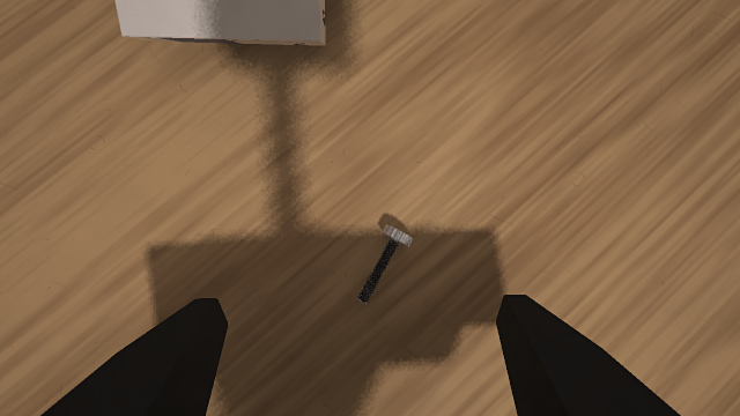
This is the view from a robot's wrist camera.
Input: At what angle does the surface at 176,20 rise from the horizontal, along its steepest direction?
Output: 26 degrees.
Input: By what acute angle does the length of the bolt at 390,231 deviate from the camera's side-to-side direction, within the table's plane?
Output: 61 degrees.
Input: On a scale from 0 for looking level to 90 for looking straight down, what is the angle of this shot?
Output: 84 degrees.
